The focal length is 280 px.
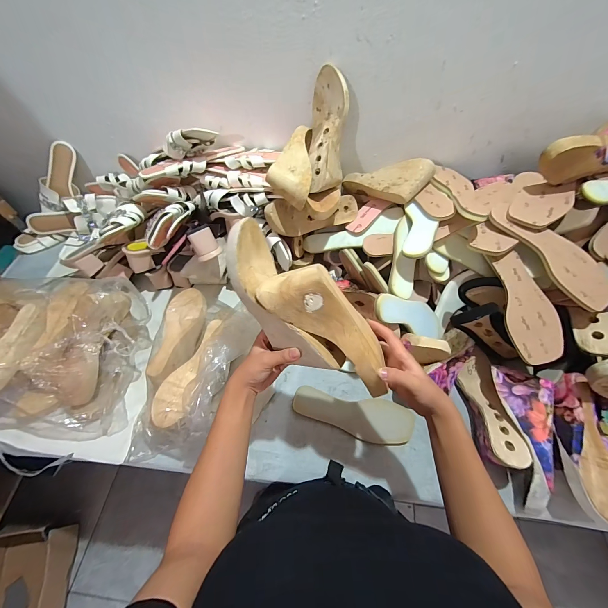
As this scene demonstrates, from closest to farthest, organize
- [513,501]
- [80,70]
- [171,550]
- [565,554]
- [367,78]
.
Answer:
[171,550] → [513,501] → [367,78] → [80,70] → [565,554]

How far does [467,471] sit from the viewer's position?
1.120ft

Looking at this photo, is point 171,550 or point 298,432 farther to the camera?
point 298,432

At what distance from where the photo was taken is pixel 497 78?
1.789ft

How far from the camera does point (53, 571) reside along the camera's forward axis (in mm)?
926

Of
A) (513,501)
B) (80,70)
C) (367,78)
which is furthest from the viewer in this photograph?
(80,70)

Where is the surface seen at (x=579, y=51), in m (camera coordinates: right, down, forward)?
(0.475, -0.437, 0.488)

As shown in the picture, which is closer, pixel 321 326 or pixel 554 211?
pixel 321 326

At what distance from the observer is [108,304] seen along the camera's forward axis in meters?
0.551

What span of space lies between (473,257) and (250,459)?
0.590m

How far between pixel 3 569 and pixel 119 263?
4.037 ft

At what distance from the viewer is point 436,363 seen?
57.1 centimetres

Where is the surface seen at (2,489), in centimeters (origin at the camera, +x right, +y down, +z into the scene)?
(-103.5, 63.7, 97.0)

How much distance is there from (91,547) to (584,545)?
6.061 ft

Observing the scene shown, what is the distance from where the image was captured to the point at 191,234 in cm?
55.0

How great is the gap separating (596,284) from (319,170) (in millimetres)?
529

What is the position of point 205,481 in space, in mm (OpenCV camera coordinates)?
(-121, 217, 344)

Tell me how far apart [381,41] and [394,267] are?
0.414 meters

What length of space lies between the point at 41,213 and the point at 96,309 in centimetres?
48.7

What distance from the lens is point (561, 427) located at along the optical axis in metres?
0.487

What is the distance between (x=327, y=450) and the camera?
54.1cm

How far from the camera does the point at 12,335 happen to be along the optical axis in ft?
1.786

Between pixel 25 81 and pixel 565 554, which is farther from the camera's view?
pixel 565 554
